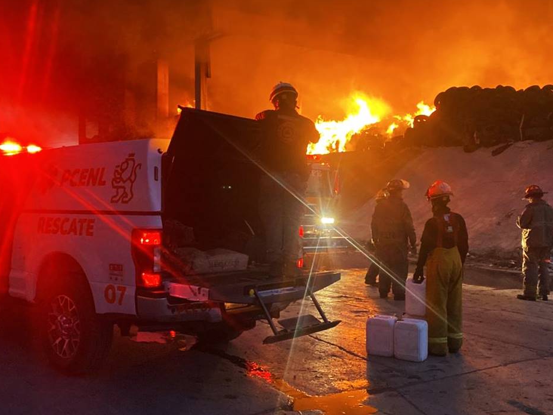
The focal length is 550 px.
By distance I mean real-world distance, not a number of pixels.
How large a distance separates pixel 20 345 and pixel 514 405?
13.8 feet

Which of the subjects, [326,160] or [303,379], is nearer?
[303,379]

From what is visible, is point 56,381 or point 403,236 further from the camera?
point 403,236

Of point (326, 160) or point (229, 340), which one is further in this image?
point (326, 160)

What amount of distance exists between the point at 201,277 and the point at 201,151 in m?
1.14

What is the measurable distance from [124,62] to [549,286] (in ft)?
27.4

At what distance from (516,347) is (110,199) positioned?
4.16 m

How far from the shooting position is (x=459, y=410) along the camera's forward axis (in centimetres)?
374

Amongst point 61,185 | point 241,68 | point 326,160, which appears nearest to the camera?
point 61,185

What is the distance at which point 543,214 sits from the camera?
8.28m

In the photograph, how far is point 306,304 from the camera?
25.1ft

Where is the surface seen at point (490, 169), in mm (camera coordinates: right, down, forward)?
(6454, -1135, 16873)

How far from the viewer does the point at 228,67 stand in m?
13.2

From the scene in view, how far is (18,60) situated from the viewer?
9.57 meters

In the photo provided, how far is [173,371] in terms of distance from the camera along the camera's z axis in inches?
174

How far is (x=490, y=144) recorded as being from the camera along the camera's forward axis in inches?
712

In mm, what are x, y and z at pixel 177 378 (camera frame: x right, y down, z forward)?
(-776, 1336, 4240)

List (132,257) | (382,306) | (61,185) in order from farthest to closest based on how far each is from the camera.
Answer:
(382,306), (61,185), (132,257)

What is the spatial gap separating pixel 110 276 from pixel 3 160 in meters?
2.12

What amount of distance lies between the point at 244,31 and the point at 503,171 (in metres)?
9.56

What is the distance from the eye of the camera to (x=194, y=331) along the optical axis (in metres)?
4.08

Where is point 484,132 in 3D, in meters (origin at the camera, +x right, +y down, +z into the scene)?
(6.78, -2.46, 18.27)

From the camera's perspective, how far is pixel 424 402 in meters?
3.85
